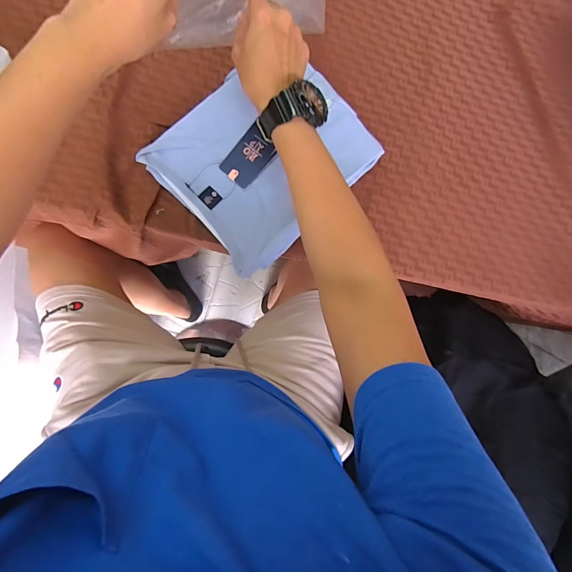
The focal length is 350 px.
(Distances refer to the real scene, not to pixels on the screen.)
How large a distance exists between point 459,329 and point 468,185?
231mm

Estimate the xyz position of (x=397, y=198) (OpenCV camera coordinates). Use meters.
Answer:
(0.168, -0.132, 0.529)

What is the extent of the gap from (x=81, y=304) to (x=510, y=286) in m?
0.679

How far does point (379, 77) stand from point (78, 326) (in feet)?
1.964

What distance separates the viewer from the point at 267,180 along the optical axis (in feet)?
1.568

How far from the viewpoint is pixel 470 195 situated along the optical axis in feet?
1.786

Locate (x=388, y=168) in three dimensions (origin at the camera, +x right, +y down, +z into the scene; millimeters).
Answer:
(156, -177, 530)

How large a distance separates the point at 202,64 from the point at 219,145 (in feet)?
0.448

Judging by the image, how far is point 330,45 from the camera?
52.7cm

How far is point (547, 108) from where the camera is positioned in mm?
549

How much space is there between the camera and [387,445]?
23.7cm

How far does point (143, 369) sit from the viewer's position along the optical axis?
519mm

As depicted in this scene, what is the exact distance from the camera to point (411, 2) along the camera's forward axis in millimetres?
552

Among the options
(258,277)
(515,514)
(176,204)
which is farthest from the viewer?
(258,277)

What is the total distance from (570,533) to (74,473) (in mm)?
776

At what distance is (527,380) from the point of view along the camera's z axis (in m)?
0.565

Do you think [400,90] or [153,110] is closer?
[153,110]

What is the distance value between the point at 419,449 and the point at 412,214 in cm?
38.9

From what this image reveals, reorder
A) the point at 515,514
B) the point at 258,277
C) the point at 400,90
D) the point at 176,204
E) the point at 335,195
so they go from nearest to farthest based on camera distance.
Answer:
the point at 515,514, the point at 335,195, the point at 176,204, the point at 400,90, the point at 258,277

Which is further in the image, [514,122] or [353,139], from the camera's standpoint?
[514,122]

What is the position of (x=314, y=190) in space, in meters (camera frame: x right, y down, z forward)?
(0.029, -0.097, 0.357)

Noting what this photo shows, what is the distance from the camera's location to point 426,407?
0.240 metres

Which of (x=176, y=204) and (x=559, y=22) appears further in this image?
(x=559, y=22)
